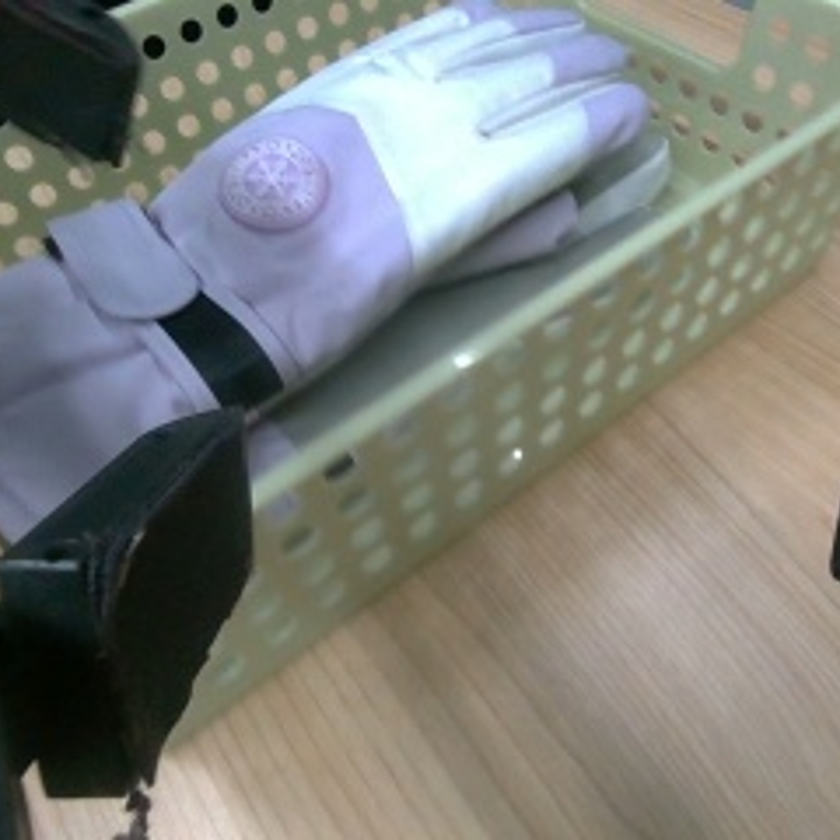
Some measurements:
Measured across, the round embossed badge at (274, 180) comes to 28 mm.
